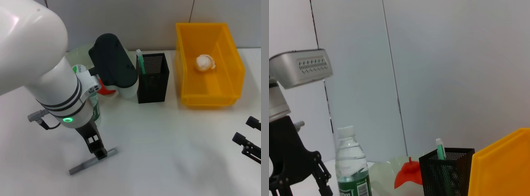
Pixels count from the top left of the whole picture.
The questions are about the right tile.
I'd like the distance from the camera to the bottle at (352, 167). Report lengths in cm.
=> 46.1
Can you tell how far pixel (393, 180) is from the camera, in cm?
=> 60.9
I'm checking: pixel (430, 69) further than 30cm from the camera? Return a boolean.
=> true
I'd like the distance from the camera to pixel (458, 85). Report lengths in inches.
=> 23.7
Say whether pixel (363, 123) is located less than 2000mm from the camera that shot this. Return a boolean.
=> true
